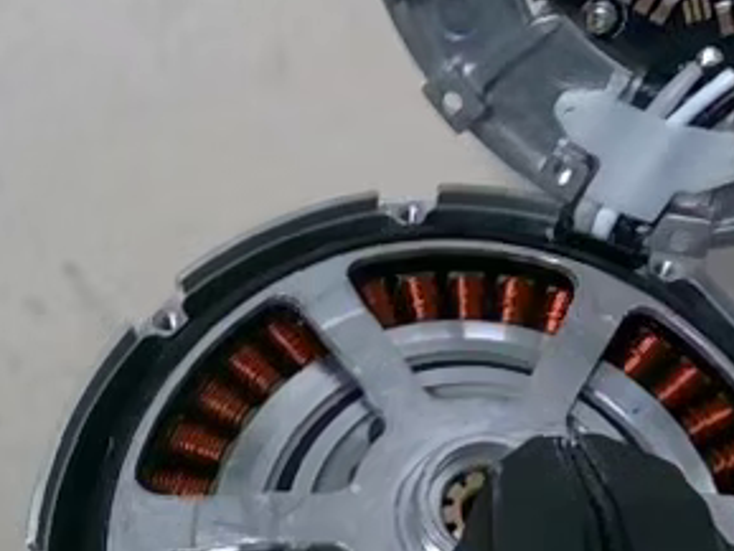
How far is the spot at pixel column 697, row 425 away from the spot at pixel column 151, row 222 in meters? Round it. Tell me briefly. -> Somewhere around 0.09 metres.
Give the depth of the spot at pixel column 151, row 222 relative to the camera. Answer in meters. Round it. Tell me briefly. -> Close to 0.16 metres.
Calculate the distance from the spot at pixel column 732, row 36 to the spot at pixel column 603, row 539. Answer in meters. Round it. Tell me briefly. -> Around 0.07 metres.
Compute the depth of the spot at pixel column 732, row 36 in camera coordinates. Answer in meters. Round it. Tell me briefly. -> 0.12 metres.
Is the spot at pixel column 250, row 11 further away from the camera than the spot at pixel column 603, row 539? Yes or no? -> Yes
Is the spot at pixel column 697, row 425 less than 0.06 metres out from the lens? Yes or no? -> No
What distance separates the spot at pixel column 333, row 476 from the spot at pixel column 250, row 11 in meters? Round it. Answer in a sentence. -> I get 0.11 metres.
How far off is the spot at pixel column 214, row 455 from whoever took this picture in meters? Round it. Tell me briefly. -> Depth: 0.12 metres.
